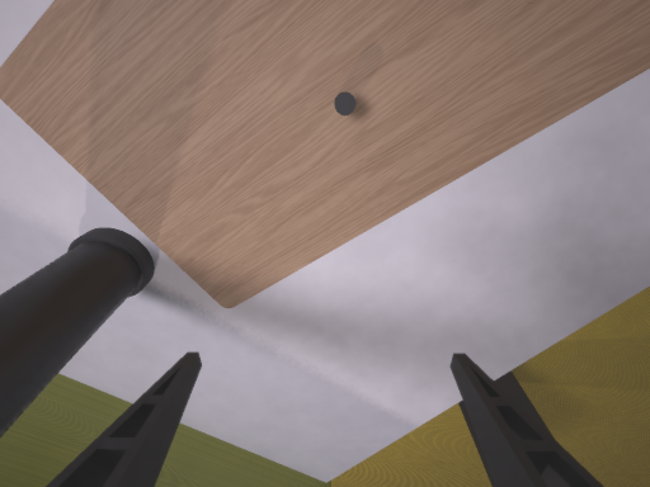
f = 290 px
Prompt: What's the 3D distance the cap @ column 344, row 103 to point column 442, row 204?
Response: 15.3 centimetres

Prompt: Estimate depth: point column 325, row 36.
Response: 25.3 centimetres

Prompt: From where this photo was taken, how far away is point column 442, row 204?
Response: 32.4 centimetres

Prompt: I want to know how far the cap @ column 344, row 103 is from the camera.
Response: 25.7 centimetres

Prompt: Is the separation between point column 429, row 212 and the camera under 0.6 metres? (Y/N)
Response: Y

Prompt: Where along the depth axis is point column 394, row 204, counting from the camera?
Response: 32.4 centimetres

